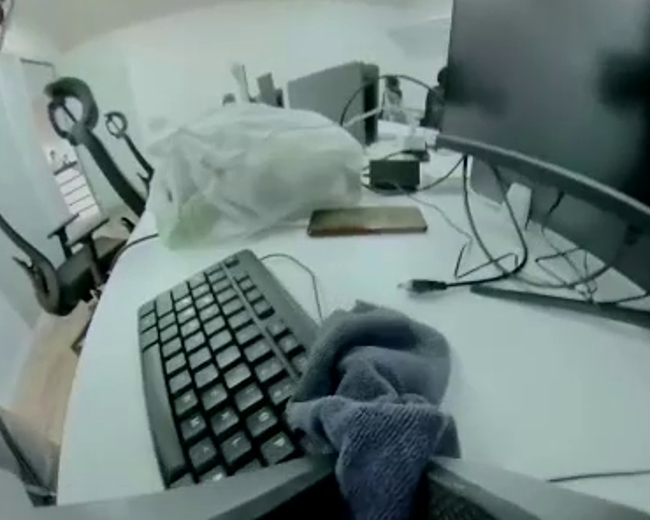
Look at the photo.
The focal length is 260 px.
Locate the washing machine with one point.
not in view
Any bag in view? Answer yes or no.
yes
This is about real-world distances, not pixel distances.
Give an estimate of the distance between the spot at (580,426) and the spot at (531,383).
1.9 in
